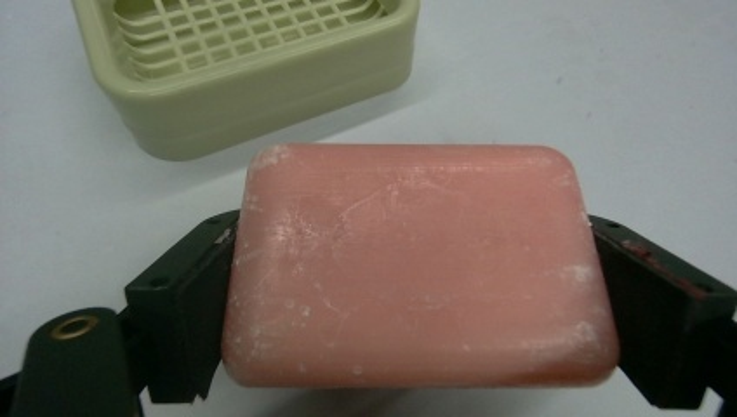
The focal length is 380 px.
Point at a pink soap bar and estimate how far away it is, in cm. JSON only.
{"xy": [418, 282], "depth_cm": 7.1}
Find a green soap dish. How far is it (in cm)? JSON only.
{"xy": [216, 70], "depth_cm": 12.5}
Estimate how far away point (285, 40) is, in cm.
16.1
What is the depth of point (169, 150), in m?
0.139
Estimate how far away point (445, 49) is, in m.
0.183
